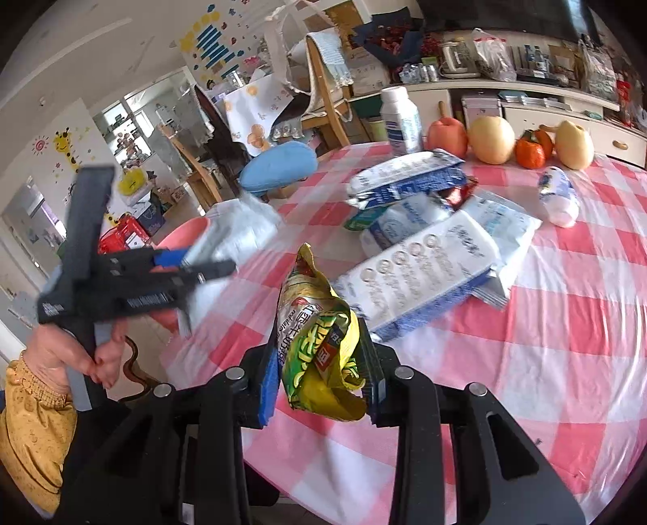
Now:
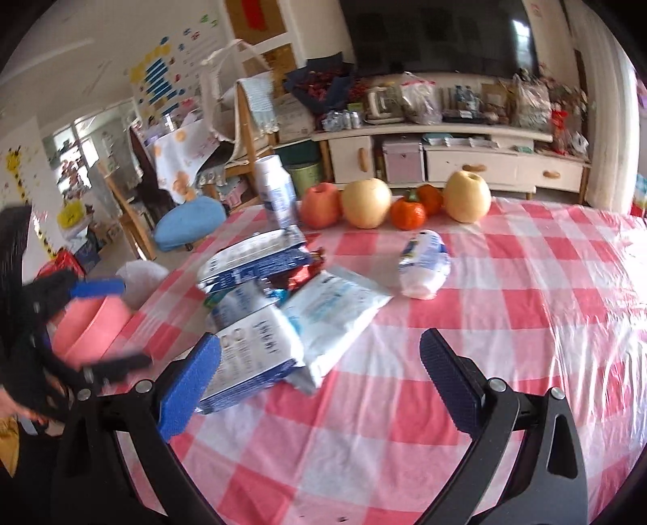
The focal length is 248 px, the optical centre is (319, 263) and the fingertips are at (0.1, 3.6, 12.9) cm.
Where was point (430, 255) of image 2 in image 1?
[563, 189]
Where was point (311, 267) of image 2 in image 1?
[462, 190]
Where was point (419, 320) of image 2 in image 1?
[566, 244]
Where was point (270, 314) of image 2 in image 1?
[464, 218]
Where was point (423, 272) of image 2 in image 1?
[563, 200]
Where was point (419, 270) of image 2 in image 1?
[560, 199]
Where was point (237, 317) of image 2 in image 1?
[410, 230]
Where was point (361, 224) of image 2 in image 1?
[489, 159]
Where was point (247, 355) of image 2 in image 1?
[445, 262]
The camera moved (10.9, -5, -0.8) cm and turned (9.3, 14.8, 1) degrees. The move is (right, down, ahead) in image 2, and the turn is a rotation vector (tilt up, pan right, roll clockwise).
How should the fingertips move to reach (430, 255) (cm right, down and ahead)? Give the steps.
Same point in image 1: (563, 189)
Lens distortion: too large to triangulate
Estimated depth ≈ 26.3 cm
Right of the camera ≈ 12.6 cm
Down from the camera ≈ -0.9 cm
From the fingertips = (right, down, depth) − fingertips = (12.6, -0.9, 26.3) − (0.1, 3.6, 12.9) = (12.5, -4.5, 13.4) cm
Between the fingers? no
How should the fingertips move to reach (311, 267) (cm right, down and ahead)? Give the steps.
Same point in image 1: (462, 190)
Lens distortion: too large to triangulate
Estimated depth ≈ 30.3 cm
Right of the camera = (x − centre x) × depth / focal length = (311 − 319) × 30.3 / 248 = -1.0 cm
Down from the camera = (y − centre y) × depth / focal length = (267 − 263) × 30.3 / 248 = 0.5 cm
From the fingertips = (right, down, depth) − fingertips = (-1.0, 0.5, 30.3) − (0.1, 3.6, 12.9) = (-1.1, -3.1, 17.4) cm
Between the fingers? no
